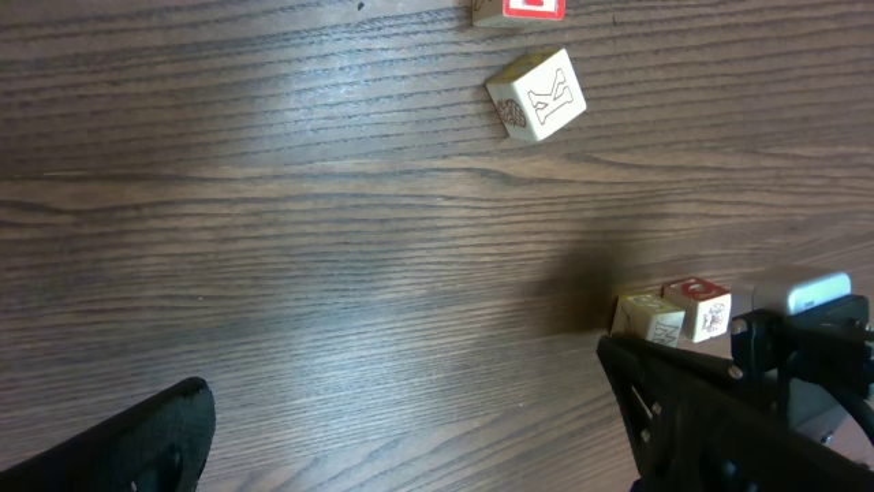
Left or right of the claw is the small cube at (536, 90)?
right

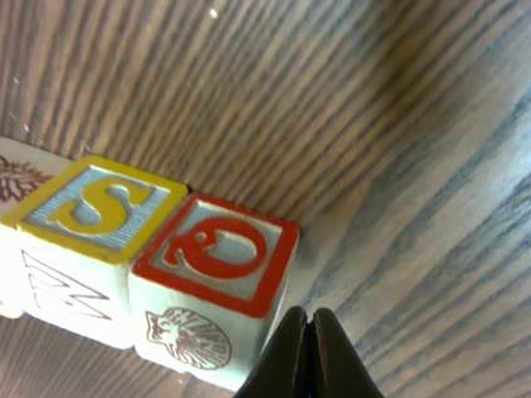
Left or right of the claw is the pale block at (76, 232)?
left

